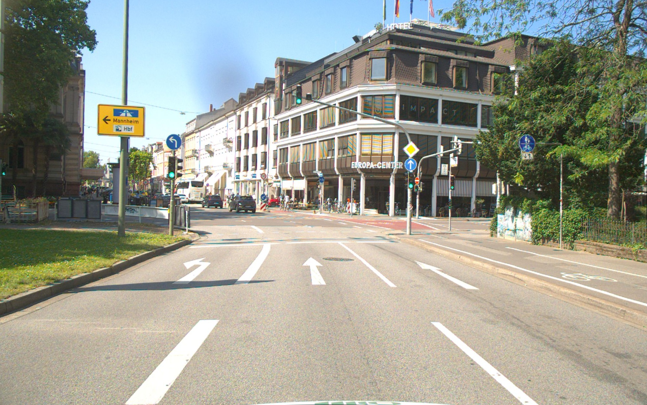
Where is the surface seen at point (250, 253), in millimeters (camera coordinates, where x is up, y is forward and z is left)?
(-1532, 16078, 2314)

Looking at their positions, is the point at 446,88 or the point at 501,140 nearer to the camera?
the point at 501,140

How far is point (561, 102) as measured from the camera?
64.9 feet

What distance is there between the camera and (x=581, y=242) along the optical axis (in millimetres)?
18095

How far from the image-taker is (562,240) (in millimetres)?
19097

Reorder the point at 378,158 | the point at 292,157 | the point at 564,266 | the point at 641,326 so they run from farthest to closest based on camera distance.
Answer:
1. the point at 292,157
2. the point at 378,158
3. the point at 564,266
4. the point at 641,326

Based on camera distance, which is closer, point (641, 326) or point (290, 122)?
point (641, 326)

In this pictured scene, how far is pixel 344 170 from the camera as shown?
5362 centimetres

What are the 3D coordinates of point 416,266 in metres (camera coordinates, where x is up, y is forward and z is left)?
(-1.62, 13.74, -2.21)

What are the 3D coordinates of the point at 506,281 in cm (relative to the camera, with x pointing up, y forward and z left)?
(-168, 1162, -379)

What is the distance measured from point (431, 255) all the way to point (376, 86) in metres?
34.3

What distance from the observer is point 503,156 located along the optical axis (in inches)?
861

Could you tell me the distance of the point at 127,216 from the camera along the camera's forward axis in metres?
27.5

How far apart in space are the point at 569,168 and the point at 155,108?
15189 millimetres

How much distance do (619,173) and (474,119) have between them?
119 feet

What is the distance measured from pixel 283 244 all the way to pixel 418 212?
30731 millimetres

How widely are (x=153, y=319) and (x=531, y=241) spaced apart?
18185 mm

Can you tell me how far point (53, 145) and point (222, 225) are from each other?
21939 millimetres

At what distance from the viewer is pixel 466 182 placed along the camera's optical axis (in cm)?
5346

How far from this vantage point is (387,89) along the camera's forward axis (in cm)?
4927

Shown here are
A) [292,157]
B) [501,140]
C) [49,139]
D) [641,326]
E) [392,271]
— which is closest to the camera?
[641,326]

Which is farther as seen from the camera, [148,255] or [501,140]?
[501,140]

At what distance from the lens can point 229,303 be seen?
8.18m
